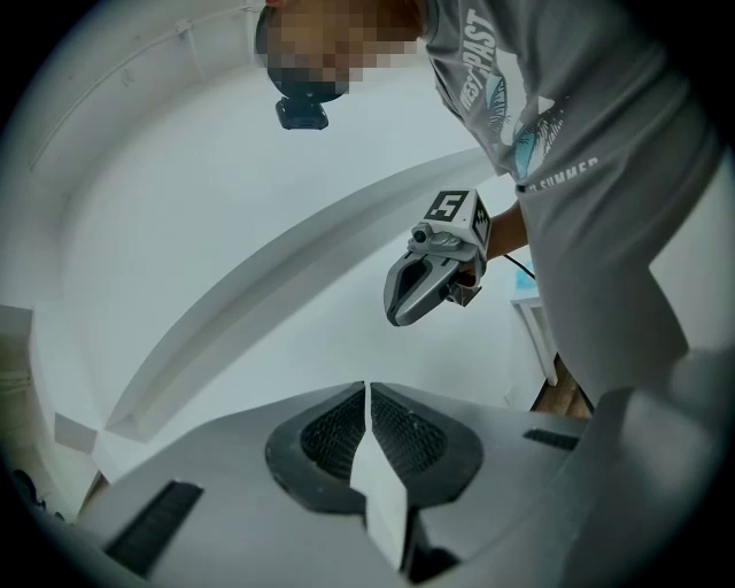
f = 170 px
Which is closer to where the photo was taken from, point 240,255 or point 379,153?
point 240,255
Of point 497,371 and point 373,342, which has the smaller depth?
point 373,342
Camera-to-point 273,218 range?
36.0 cm
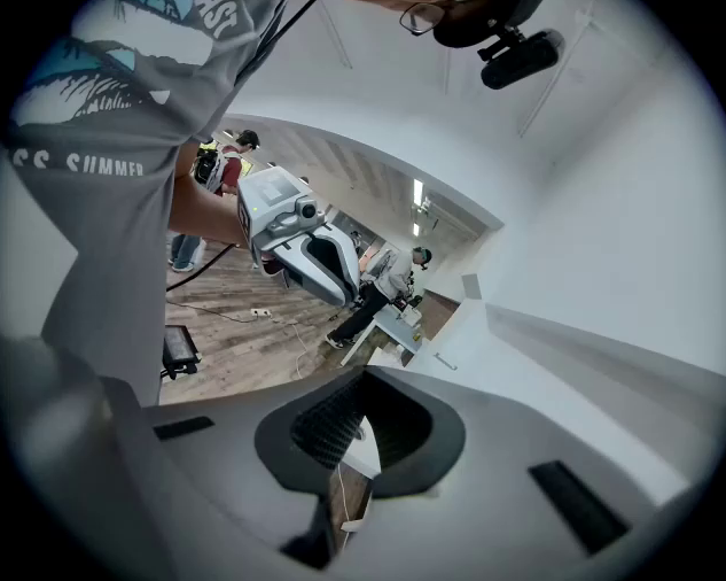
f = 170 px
Which is closer to where the photo was taken from, point 215,309 or point 494,286?
point 494,286
Of point 447,163 and point 413,172, which has the smaller depth?
point 447,163
Camera-to-point 460,369 range?
95.5 cm
